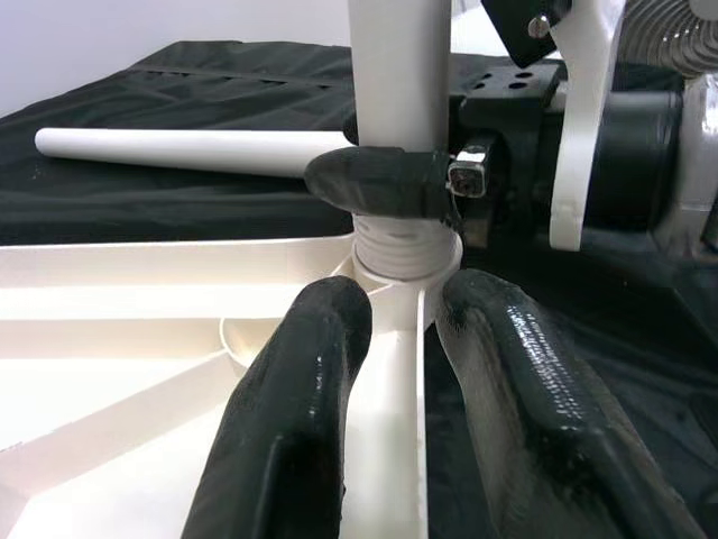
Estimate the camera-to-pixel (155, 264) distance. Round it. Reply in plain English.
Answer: Roughly 25 centimetres.
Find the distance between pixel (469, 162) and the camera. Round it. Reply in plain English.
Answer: The depth is 14 centimetres.
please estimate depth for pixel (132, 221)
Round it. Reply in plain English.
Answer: I'd say 32 centimetres.
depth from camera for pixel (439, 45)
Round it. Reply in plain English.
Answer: It's roughly 15 centimetres from the lens.
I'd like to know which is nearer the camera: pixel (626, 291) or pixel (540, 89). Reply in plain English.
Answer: That would be pixel (540, 89).
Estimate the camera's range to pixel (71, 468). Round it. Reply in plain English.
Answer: Roughly 18 centimetres from the viewpoint.
